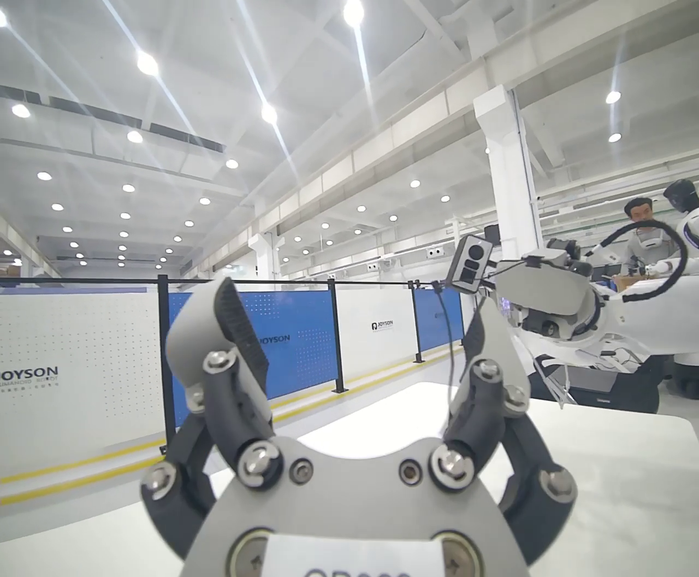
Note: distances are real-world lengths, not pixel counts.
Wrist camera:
pixel (132, 303) to pixel (596, 55) straight line: 613 cm
more distant: pixel (596, 55) or pixel (163, 429): pixel (596, 55)
pixel (354, 386) z-depth: 283 cm
depth of pixel (192, 194): 544 cm
pixel (579, 97) → pixel (449, 182) length: 251 cm
pixel (132, 303) distance to camera: 161 cm
est. distance pixel (354, 386) to pixel (192, 194): 532 cm
pixel (449, 182) compared to pixel (579, 97), nearer: pixel (579, 97)
